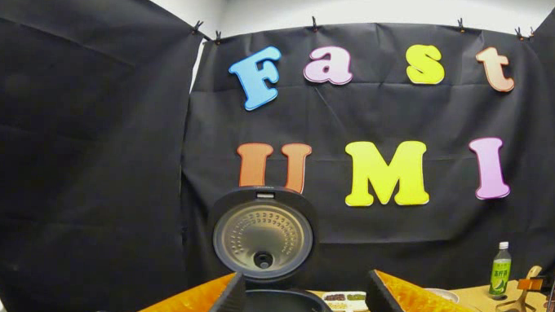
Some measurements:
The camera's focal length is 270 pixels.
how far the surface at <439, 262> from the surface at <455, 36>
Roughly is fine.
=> around 51in
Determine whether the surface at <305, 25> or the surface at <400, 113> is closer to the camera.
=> the surface at <400, 113>
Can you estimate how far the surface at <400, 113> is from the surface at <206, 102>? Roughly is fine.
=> around 35in
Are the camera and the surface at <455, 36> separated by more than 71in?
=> nope
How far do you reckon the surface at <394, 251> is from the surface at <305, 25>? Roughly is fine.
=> around 52in
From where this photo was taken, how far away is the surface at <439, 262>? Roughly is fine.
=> around 33in
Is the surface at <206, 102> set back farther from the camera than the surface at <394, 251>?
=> yep
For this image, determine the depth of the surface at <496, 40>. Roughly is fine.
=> around 35in
